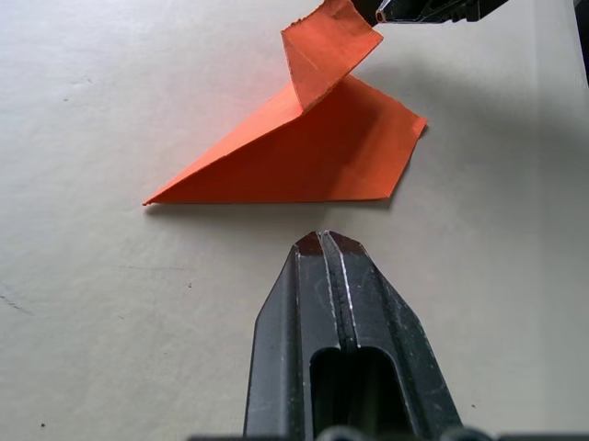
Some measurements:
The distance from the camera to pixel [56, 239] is 11.6 cm.
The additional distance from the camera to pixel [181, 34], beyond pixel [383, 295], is 13.7 cm.
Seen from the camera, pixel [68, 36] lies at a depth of 17.7 cm.
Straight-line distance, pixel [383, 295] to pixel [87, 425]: 8.2 cm.
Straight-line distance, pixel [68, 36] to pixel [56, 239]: 12.0 cm.
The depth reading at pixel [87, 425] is 9.0 cm.
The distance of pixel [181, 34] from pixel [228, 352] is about 18.0 cm.
